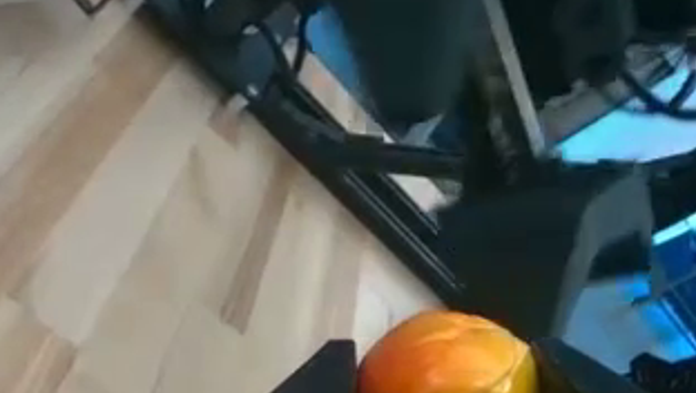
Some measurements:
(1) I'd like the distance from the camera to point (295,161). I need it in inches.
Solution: The depth is 24.8 inches.
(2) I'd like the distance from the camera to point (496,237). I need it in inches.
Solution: The depth is 7.3 inches.
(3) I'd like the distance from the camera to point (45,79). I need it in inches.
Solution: The depth is 17.7 inches.
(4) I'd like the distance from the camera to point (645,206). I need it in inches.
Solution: The depth is 7.8 inches.
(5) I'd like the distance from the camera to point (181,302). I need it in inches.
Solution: The depth is 17.1 inches.
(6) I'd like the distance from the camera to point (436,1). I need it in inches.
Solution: The depth is 4.7 inches.
